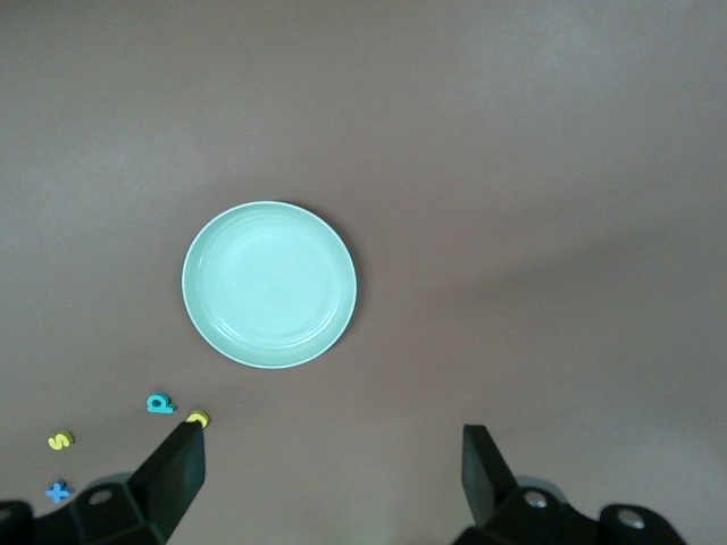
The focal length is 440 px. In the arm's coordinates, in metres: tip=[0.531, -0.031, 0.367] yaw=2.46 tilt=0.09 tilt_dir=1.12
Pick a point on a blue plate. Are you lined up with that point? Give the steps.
Blue plate: at (268, 275)
Where the gripper would land: (347, 265)
Gap right in the image ≈ -0.095 m
Gap up in the image ≈ -0.014 m
Image right, in the arm's axes = (cos(yaw), sin(yaw)) = (cos(2.46), sin(2.46)) = (-0.777, 0.630)
Image up, in the arm's axes = (-sin(yaw), cos(yaw)) = (-0.630, -0.777)
Move = gap right · image right + gap up · image up = -0.095 · (-0.777, 0.630) + (-0.014) · (-0.630, -0.777) = (0.083, -0.049) m
Goal = tip + move = (0.531, -0.031) + (0.083, -0.049) = (0.614, -0.080) m
Length of the move = √(0.083² + (-0.049)²) = 0.096 m
Lined up (within 0.02 m)? 0.096 ≥ 0.02, so no
